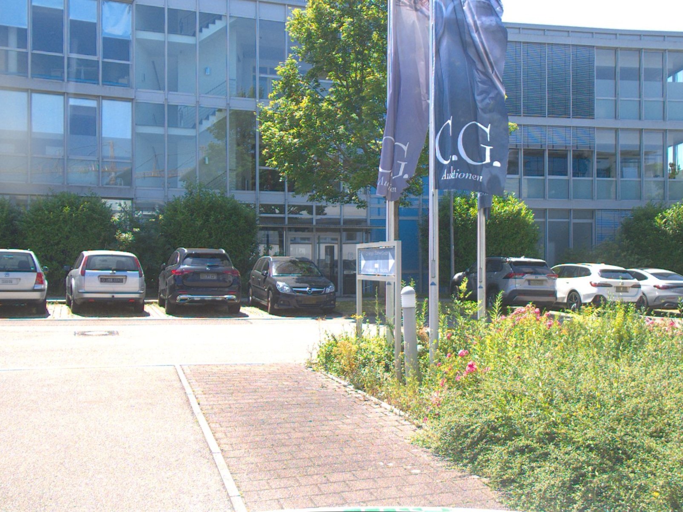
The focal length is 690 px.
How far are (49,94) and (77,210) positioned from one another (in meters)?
5.90

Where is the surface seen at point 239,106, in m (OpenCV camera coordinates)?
(-4.15, -5.77, 28.04)

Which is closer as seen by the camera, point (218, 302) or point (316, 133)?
point (218, 302)

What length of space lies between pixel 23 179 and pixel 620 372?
24765 millimetres

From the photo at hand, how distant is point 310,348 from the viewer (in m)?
12.2

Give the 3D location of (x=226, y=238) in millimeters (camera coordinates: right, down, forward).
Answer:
(-3901, -564, 23554)

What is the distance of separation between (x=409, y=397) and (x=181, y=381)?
3.06m

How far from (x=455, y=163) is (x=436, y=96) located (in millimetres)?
951

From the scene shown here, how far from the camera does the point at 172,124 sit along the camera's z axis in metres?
32.9

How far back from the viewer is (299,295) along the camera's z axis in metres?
17.8

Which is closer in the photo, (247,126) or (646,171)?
(247,126)

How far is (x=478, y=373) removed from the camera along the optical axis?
238 inches

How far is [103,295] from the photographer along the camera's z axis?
16.7m

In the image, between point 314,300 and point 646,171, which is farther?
point 646,171

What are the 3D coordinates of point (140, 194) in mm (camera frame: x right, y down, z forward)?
(-7736, -2248, 26747)

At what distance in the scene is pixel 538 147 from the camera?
3121 centimetres

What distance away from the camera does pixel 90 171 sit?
2617cm

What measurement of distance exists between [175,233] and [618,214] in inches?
802

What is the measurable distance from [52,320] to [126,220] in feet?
25.7

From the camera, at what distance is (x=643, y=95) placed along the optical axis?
105 feet

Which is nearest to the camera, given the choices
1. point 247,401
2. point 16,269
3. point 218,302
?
point 247,401

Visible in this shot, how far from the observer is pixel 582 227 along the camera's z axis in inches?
1247

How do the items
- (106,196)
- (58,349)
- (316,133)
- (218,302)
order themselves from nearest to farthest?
(58,349) → (218,302) → (316,133) → (106,196)
